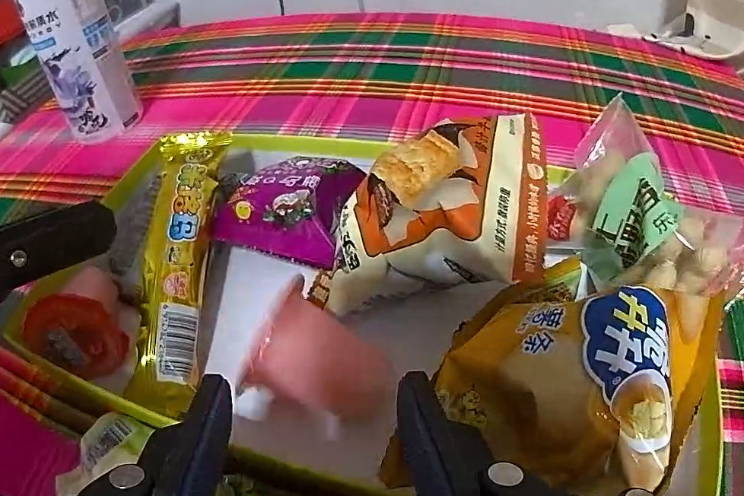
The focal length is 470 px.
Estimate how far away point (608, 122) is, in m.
0.15
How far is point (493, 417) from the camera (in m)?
0.11
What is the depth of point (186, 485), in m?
0.07
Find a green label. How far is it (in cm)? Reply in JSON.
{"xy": [635, 218], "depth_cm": 13.5}
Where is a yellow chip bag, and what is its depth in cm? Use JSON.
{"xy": [166, 376], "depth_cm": 17.0}
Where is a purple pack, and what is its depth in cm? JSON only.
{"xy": [284, 208], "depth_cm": 19.4}
